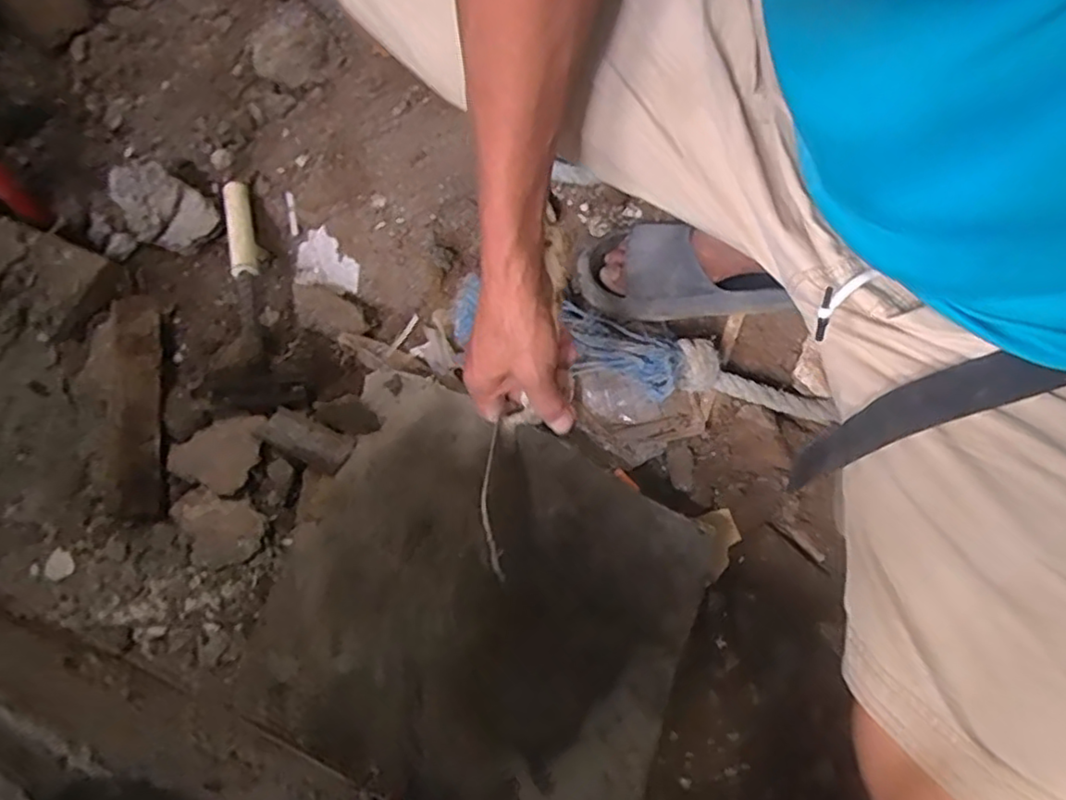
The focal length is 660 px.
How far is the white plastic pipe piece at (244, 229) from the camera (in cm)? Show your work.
Endpoints: (237, 180), (247, 274)
Physical size ≈ 11.3 cm
Size in pixels = √((247 - 237)² + (274 - 180)²) = 95 px
Depth = focal length × physical size / size in pixels = 660 × 11.3 / 95 = 78.5 cm
